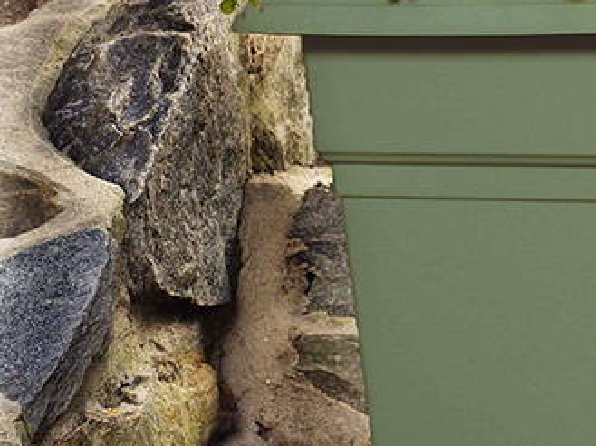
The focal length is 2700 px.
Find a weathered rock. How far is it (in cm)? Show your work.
Location: (163, 138)
Edges: (134, 4), (200, 305)
Span in the image = √((200 - 134)² + (305 - 4)²) = 308 px
Actual span ≈ 19.9 cm
Depth = focal length × actual span / span in the image = 2700 × 19.9 / 308 = 174.4 cm
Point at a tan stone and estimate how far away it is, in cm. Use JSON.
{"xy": [122, 443], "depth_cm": 162.9}
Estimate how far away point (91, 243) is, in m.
1.631
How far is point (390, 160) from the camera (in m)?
1.599
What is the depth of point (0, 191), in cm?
166.1
